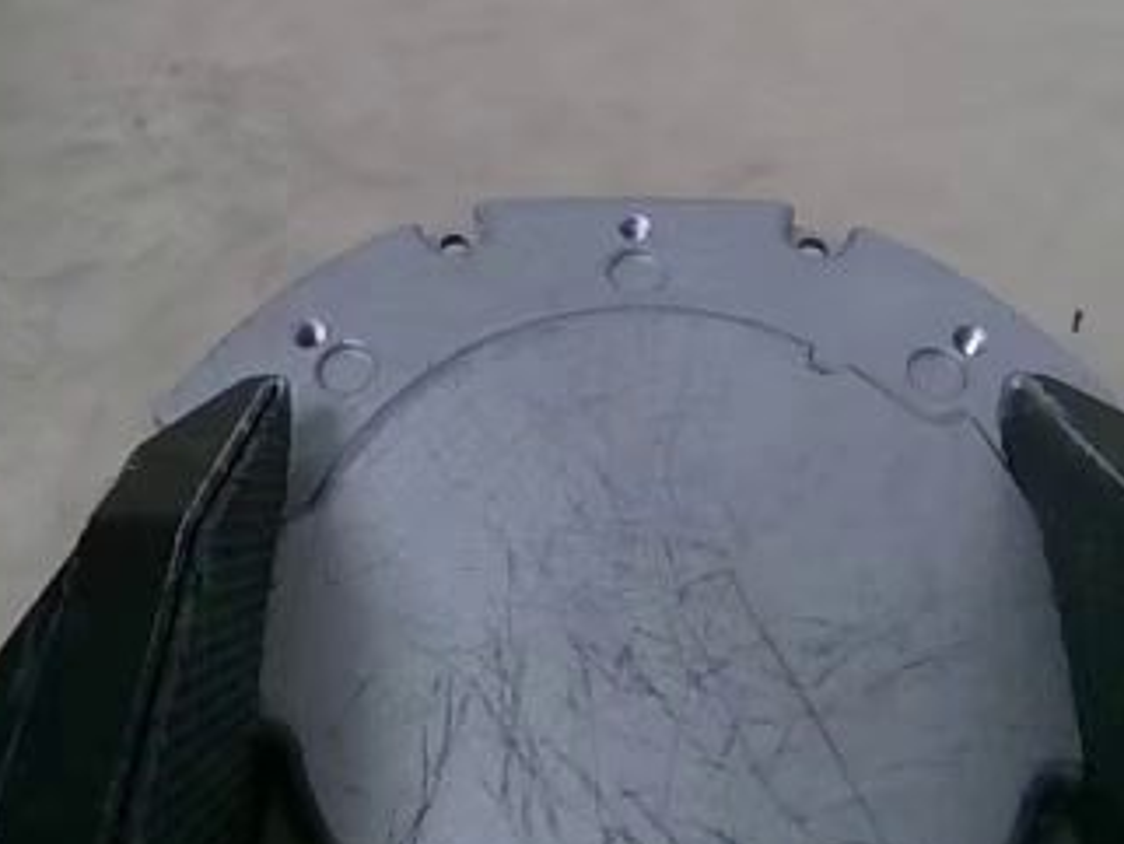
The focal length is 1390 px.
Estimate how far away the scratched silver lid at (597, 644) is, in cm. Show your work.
Real size ≈ 5.3 cm
Edges: (268, 667), (1050, 614)
Size in the image = √((1050 - 268)² + (667 - 614)²) = 784 px
Distance = focal length · real size / size in the image = 1390 · 5.3 / 784 = 9.4 cm
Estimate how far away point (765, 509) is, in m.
0.10
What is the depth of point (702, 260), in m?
0.11
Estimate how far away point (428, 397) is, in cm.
10.6
